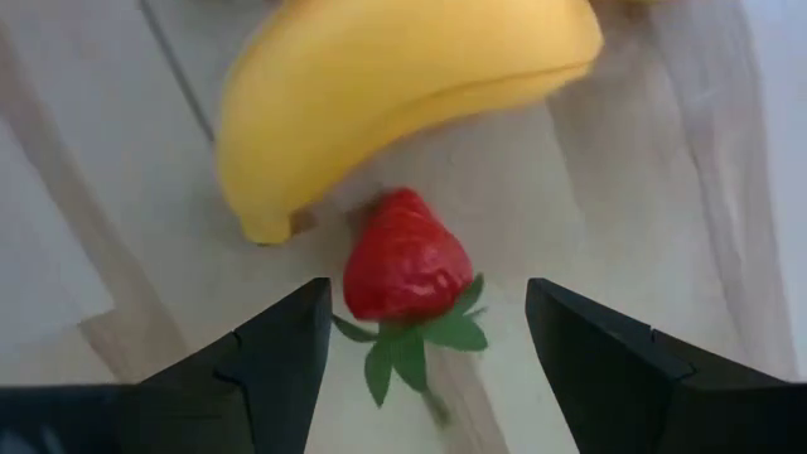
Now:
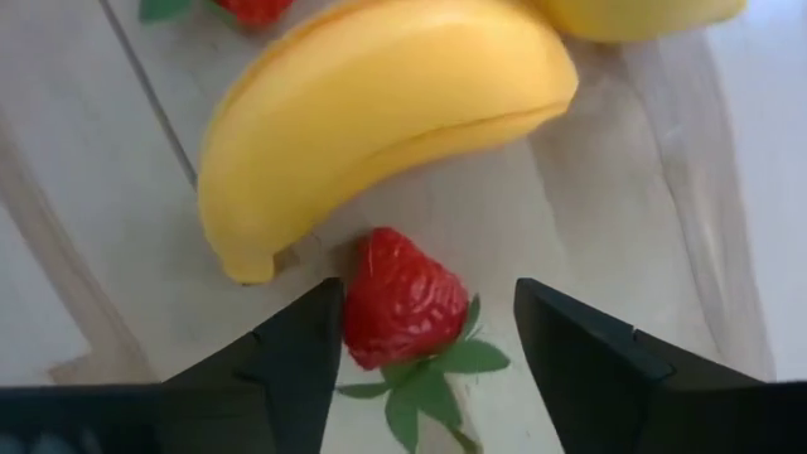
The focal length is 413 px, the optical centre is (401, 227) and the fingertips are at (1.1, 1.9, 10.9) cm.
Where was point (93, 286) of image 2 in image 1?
[118, 246]
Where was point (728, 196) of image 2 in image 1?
[754, 164]
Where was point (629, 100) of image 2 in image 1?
[655, 65]
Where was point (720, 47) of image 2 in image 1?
[753, 10]
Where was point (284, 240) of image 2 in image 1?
[299, 200]
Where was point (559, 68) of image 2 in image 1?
[582, 25]
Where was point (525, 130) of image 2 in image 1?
[544, 91]
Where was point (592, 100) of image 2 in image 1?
[616, 66]
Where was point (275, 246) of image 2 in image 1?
[291, 206]
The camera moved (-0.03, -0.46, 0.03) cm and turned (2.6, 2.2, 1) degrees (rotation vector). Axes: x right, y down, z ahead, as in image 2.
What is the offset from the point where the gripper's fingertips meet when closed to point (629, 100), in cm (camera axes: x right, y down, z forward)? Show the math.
Same point in image 1: (655, 65)
Lens distortion: small
With the camera's turn undone = (655, 65) rotated by (-2.6, -2.2, -1) degrees = (627, 85)
Disparity in y = 85 - 100 = -15 px
Pixels from centre = 85 - 227 = -142 px
Depth = (focal length * move down - pixels from centre * move ahead) / disparity = (413 * (-0.46) - (-142) * 0.03) / (-15) = (-189.98 - (-4.26)) / (-15) = -185.72 / (-15) = 12.4 cm
Right of the camera = (x - centre x) * depth / focal length = (629 - 401) * 12.4 / 413 = 6.8 cm
Down from the camera = (y - centre y) * depth / focal length = (100 - 227) * 12.4 / 413 = -3.8 cm
Offset = (right, down, depth) - fingertips = (6.8, -3.8, 12.4) - (1.1, 1.9, 10.9) = (5.7, -5.7, 1.5) cm
Would closing now pinch that exact spot? no
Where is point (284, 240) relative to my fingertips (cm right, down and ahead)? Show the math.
Same point in image 1: (299, 200)
Lens distortion: small
With the camera's turn undone = (299, 200) rotated by (-2.6, -2.2, -1) degrees = (282, 221)
Disparity in y = 221 - 240 = -19 px
Pixels from centre = 221 - 227 = -6 px
Depth = (focal length * move down - pixels from centre * move ahead) / disparity = (413 * (-0.46) - (-6) * 0.03) / (-19) = (-189.98 - (-0.18)) / (-19) = -189.8 / (-19) = 10.0 cm
Right of the camera = (x - centre x) * depth / focal length = (284 - 401) * 10.0 / 413 = -2.8 cm
Down from the camera = (y - centre y) * depth / focal length = (240 - 227) * 10.0 / 413 = 0.3 cm
Offset = (right, down, depth) - fingertips = (-2.8, 0.3, 10.0) - (1.1, 1.9, 10.9) = (-3.9, -1.6, -0.9) cm
Would closing now pinch that exact spot? maybe
